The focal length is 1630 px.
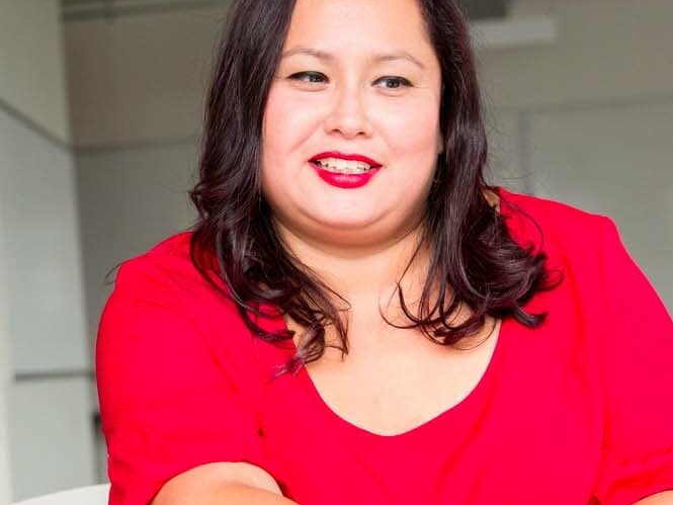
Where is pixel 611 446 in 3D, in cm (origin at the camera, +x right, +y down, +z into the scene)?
(29, 20, 173)

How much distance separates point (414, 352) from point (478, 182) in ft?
0.78

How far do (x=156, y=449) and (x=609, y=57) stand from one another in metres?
8.58

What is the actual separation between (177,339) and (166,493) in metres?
0.19

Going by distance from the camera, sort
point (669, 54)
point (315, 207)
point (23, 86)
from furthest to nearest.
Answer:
point (669, 54)
point (23, 86)
point (315, 207)

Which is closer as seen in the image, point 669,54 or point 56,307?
point 56,307

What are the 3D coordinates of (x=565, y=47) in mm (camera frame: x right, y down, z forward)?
(1367, -1234, 9834)

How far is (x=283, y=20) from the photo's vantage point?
5.73 feet

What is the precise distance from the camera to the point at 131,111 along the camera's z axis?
9.90 metres

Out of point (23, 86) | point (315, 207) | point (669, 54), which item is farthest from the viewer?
point (669, 54)

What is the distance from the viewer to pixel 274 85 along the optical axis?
1739mm

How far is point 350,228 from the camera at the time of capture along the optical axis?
5.67 ft

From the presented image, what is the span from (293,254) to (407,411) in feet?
0.76

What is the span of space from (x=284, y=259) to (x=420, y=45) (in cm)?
28

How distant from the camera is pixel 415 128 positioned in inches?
67.9

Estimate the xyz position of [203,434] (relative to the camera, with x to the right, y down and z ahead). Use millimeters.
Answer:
(-128, 175, 1571)

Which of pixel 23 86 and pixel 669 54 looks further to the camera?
pixel 669 54

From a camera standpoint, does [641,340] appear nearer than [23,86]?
Yes

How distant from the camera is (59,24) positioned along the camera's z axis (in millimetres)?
7409

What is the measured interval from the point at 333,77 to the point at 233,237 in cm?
21

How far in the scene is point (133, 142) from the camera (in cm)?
989

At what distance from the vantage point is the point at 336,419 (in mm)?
1668

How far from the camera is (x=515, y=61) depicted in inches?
387
